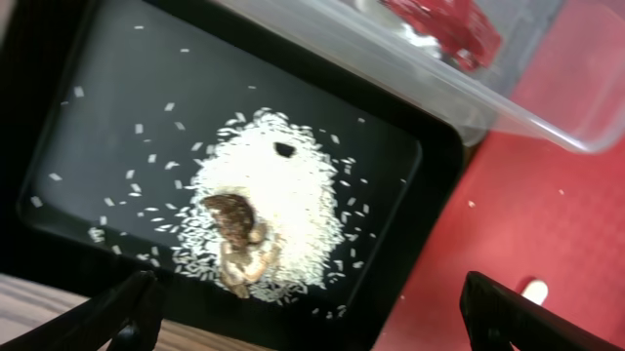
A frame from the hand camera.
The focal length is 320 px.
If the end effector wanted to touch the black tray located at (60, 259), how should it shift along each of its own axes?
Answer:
left 0.162 m, down 0.064 m, forward 0.086 m
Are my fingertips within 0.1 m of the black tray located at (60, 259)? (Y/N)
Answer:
N
